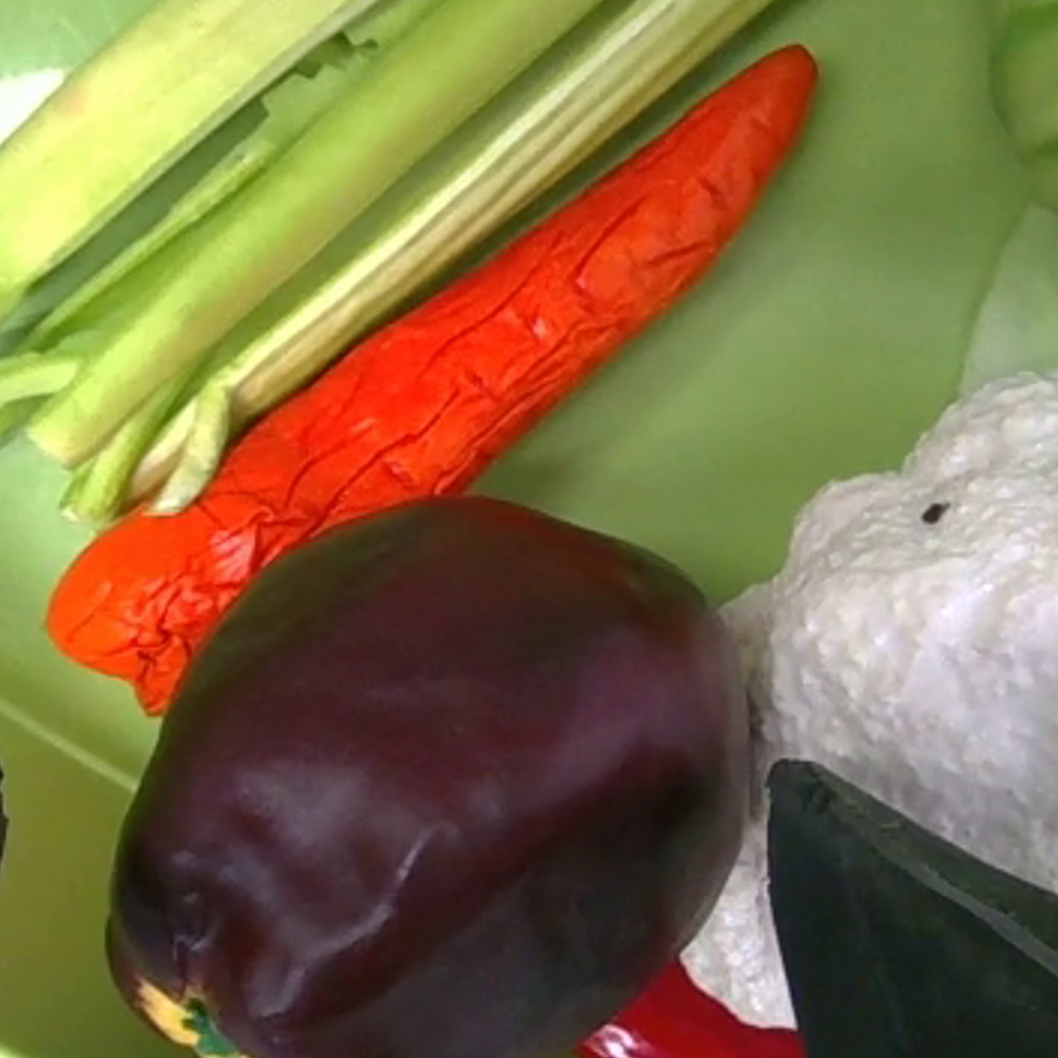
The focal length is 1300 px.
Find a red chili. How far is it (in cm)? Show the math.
Pixel: (442, 388)
Edges: (77, 661), (797, 133)
Apparent span = sqrt((797 - 77)^2 + (661 - 133)^2) = 893 px
Real span ≈ 13.5 cm
Depth = focal length * real span / apparent span = 1300 * 13.5 / 893 = 19.7 cm
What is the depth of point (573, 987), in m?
0.151
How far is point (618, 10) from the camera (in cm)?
18.6
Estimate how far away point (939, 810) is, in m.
0.158
